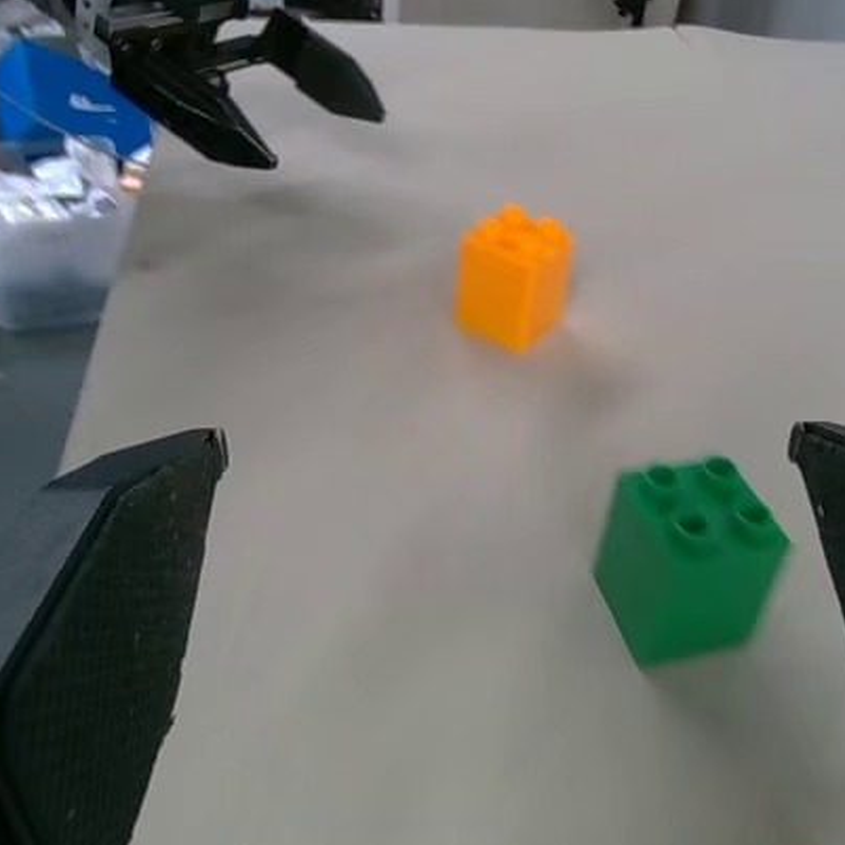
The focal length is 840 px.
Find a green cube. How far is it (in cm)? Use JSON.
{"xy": [694, 546], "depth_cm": 18.8}
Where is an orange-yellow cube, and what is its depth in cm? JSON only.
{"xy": [517, 256], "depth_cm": 29.7}
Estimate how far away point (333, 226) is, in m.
0.379
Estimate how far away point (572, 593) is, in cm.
22.5
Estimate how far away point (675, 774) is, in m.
0.186
